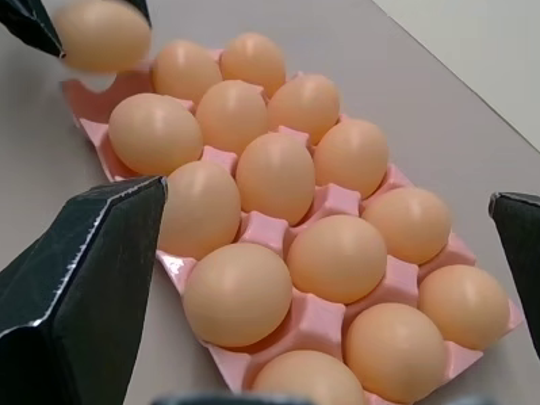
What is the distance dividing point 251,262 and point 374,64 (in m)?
0.267

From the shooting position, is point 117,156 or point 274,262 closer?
point 274,262

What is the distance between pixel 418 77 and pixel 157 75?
0.222 meters

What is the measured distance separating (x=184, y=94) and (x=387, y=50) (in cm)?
21.6

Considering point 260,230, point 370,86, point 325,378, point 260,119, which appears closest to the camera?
point 325,378

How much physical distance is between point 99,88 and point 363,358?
0.748ft

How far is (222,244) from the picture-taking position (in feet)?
0.766

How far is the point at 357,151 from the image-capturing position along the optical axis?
0.898 ft

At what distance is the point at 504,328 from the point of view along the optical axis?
23.7cm

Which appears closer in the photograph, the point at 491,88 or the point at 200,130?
the point at 200,130

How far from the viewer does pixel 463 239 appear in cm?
31.6

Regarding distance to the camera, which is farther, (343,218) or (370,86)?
(370,86)

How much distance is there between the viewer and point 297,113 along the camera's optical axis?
0.295 meters

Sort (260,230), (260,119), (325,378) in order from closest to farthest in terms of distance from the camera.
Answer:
(325,378) < (260,230) < (260,119)

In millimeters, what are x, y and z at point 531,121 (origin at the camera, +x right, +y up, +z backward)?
(209, 65, -413)

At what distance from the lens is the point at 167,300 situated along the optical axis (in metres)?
0.255

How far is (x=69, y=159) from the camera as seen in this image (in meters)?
0.295

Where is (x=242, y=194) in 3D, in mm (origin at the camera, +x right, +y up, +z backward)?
(-12, 4, -254)

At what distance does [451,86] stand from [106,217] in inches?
15.75

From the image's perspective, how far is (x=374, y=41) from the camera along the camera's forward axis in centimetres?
44.6

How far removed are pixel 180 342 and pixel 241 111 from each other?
11.6 cm

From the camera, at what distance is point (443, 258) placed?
0.263m

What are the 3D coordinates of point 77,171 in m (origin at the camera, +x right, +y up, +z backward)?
(-0.103, 0.017, -0.291)
